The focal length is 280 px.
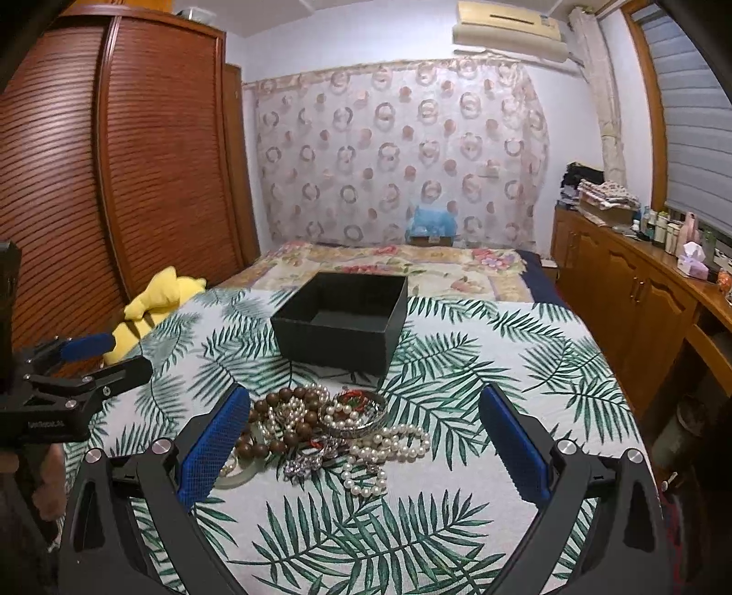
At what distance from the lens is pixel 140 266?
2.640 ft

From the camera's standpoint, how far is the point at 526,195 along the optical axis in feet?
5.657

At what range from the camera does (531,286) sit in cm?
105.4

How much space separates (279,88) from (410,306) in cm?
236.4

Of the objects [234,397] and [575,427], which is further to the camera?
[575,427]

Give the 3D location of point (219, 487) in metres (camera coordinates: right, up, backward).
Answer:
(-0.120, -0.147, -0.176)

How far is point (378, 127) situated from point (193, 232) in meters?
1.504

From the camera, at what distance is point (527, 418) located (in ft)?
0.253

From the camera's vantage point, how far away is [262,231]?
2.394 metres

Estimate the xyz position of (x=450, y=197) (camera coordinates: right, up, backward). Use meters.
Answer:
(0.647, 0.838, -1.929)

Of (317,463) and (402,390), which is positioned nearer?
(317,463)

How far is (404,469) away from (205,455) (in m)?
0.168

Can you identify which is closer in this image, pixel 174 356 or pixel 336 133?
pixel 174 356

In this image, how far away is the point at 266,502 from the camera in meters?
0.169

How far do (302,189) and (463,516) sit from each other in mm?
2344

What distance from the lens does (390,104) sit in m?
1.673

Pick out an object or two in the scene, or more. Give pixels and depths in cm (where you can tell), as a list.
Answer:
- wooden cabinet (641, 293)
- wooden wardrobe (137, 183): 71.7 cm
- silver bangle (355, 419)

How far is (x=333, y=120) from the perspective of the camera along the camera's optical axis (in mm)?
1804
